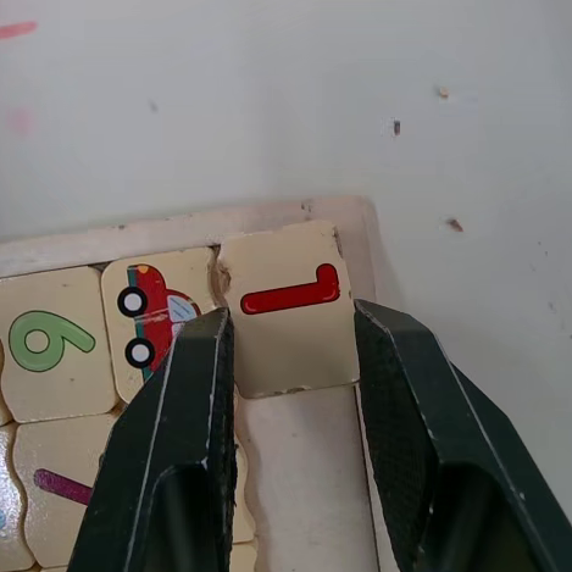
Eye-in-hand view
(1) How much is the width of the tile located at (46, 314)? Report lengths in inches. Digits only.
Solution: 1.0
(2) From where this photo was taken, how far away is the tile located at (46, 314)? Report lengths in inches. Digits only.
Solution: 4.5
